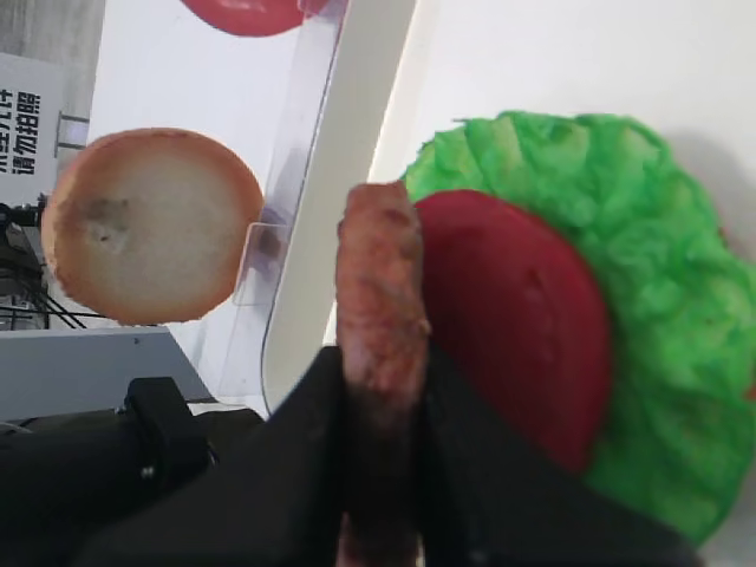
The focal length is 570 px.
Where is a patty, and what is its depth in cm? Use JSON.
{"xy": [382, 284], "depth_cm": 10.1}
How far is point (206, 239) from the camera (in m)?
0.272
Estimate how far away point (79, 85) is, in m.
3.638
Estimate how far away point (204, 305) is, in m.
0.284
